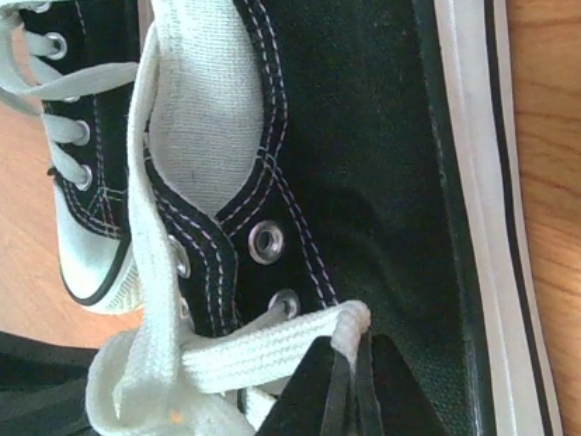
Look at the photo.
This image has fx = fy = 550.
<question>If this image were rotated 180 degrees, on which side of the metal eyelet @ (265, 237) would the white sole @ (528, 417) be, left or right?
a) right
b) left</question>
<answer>b) left</answer>
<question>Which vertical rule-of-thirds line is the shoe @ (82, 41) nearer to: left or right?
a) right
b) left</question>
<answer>b) left</answer>
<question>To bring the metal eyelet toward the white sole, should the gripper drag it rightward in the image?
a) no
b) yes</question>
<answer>b) yes</answer>
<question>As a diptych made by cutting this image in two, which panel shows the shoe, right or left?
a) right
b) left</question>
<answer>b) left</answer>
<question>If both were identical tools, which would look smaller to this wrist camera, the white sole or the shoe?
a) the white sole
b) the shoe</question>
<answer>b) the shoe</answer>
